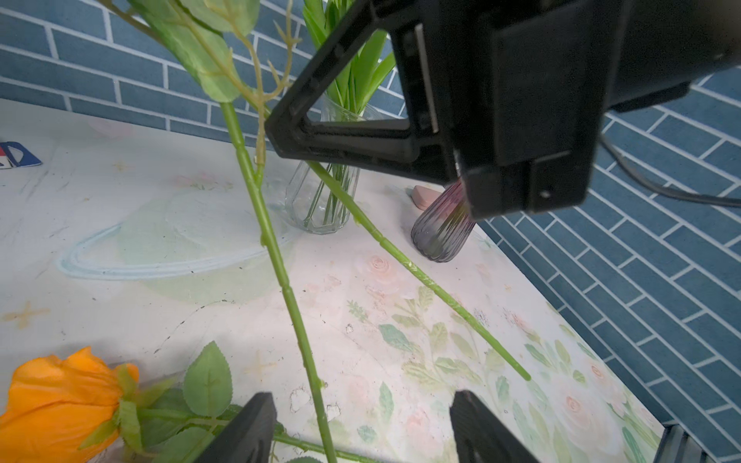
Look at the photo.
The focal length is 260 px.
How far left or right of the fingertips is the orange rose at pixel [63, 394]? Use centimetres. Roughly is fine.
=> 18 to the left
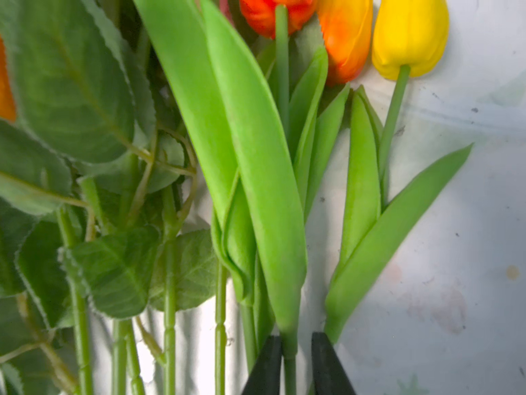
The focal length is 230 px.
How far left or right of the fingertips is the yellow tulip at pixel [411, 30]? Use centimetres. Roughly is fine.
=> 5 to the right
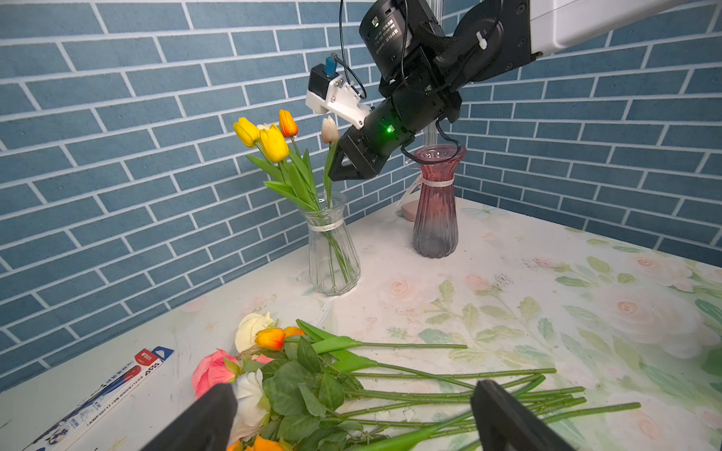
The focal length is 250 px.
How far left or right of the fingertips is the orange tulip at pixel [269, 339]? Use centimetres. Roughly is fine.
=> 12 to the left
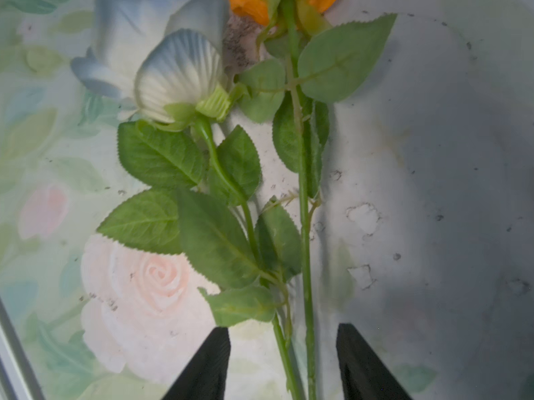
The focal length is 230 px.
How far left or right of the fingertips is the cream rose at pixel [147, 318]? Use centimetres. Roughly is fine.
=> 9 to the left
